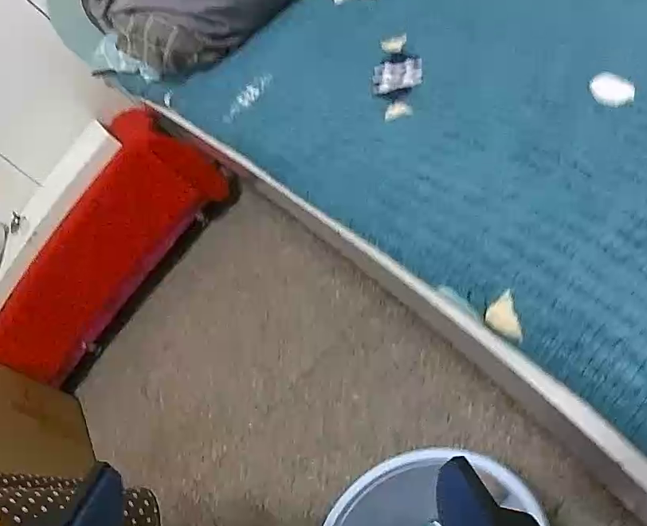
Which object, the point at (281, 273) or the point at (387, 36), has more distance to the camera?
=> point at (281, 273)
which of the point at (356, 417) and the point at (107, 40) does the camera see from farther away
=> point at (107, 40)
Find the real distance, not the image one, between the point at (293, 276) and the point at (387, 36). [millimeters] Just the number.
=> 603
